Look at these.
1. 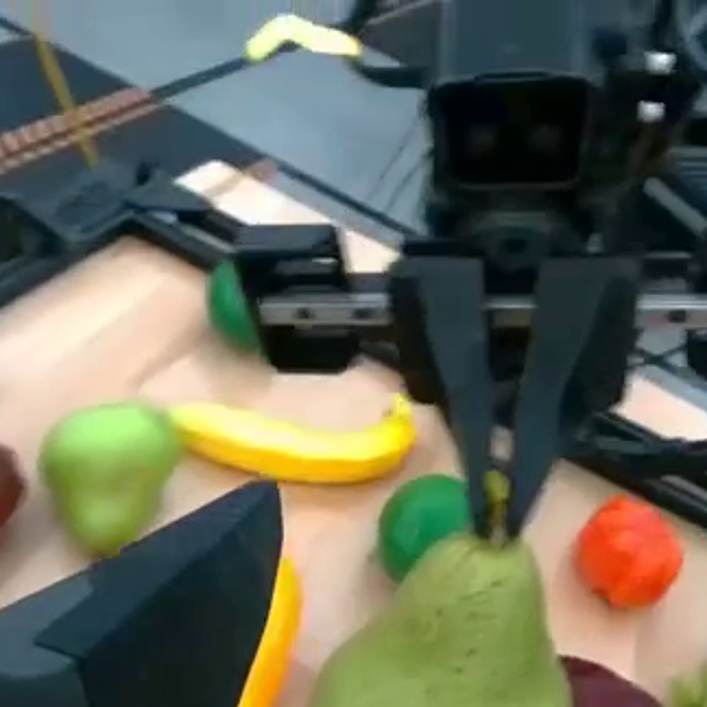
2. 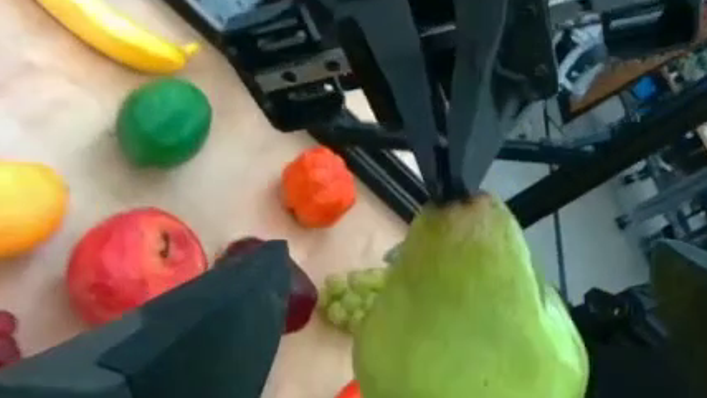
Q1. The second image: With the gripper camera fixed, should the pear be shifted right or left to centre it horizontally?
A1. left

